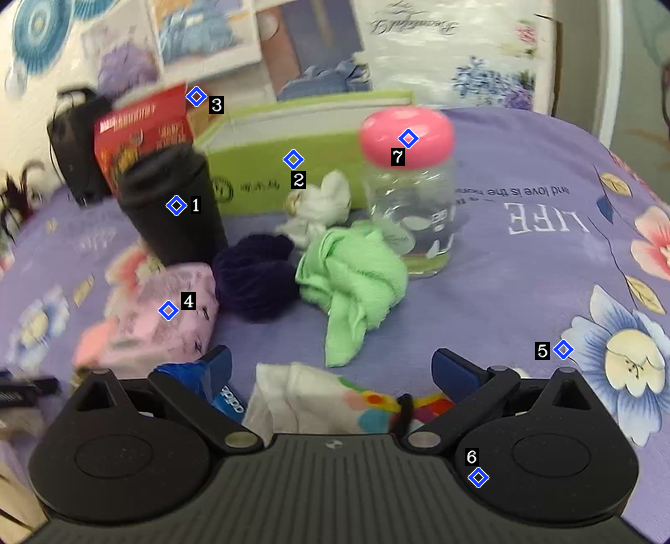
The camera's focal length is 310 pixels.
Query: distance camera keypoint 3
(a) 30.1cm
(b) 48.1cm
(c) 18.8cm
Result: (b) 48.1cm
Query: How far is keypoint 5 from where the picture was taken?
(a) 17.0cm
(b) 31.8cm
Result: (a) 17.0cm
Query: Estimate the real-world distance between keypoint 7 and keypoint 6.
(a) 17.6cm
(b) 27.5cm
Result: (a) 17.6cm
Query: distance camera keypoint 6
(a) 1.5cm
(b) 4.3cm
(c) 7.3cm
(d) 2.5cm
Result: (b) 4.3cm
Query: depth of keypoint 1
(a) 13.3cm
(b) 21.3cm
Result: (b) 21.3cm
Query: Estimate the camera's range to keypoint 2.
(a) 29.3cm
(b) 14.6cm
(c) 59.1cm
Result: (a) 29.3cm
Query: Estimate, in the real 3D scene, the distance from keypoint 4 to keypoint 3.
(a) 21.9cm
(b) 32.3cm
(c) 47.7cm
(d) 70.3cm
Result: (c) 47.7cm
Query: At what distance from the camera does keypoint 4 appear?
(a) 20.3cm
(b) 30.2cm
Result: (a) 20.3cm
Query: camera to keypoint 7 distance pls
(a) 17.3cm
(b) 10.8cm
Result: (a) 17.3cm
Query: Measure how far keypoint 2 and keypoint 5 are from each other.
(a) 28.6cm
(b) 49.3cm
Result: (a) 28.6cm
